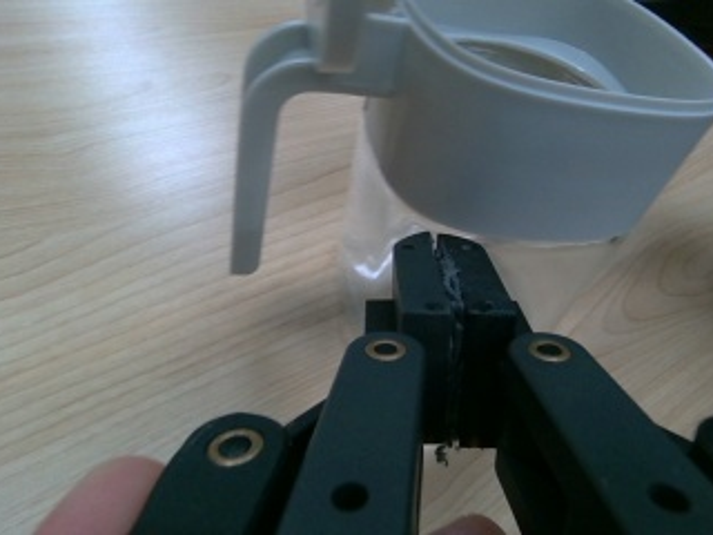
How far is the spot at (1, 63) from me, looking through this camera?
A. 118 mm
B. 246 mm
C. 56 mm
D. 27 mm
B. 246 mm
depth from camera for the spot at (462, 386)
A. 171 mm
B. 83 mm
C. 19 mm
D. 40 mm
B. 83 mm
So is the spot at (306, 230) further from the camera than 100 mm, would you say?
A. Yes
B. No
A. Yes
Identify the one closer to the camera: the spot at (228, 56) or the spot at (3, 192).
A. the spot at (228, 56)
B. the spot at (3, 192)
B. the spot at (3, 192)
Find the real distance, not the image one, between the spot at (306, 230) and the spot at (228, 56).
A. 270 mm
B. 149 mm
B. 149 mm
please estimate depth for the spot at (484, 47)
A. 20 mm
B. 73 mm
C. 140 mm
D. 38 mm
C. 140 mm
